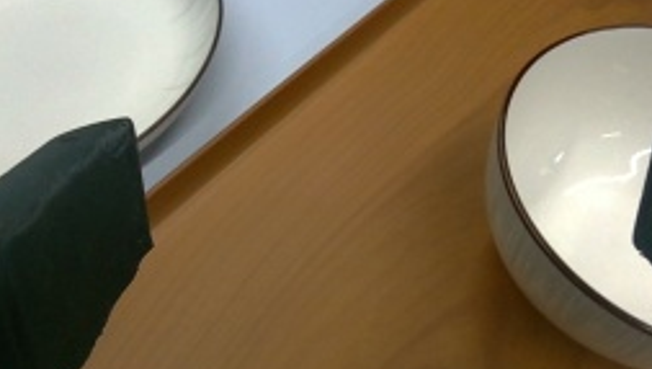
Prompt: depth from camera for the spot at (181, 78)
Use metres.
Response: 0.252 m.

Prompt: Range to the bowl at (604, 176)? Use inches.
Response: 8.1 in.

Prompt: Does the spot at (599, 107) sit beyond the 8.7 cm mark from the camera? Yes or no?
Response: Yes.

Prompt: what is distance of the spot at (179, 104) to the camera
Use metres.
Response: 0.222 m.

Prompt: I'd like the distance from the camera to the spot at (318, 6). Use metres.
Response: 0.296 m.

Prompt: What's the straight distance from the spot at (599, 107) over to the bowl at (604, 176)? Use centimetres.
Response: 2.7 cm.

